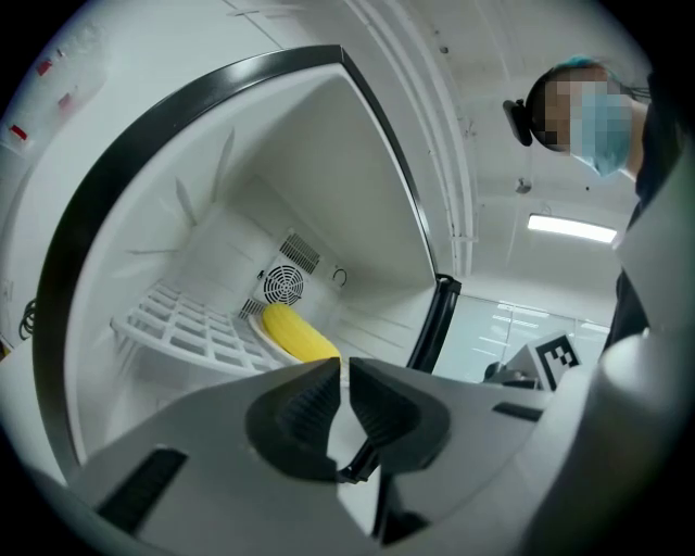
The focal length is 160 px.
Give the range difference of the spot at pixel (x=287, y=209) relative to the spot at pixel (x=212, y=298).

6.4 cm.

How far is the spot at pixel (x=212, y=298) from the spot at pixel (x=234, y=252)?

8.1 cm.

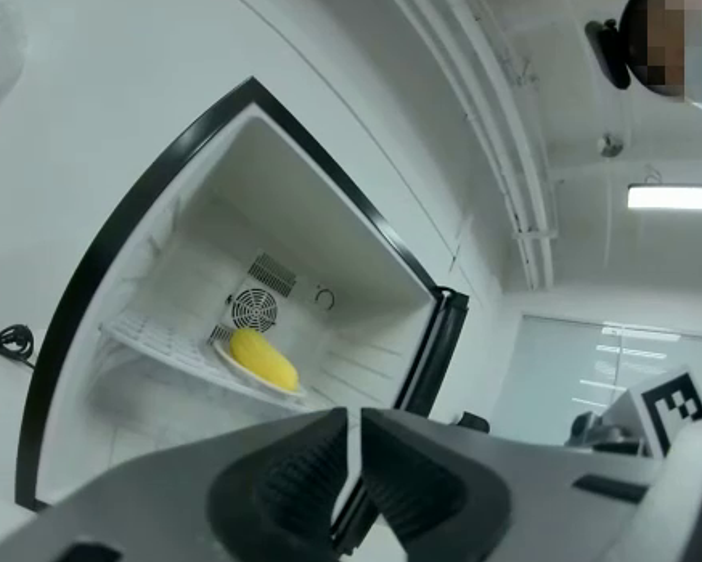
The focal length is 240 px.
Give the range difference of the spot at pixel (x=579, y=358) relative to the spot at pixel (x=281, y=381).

171.4 cm.

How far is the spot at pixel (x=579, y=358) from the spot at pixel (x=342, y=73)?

333.5 cm.

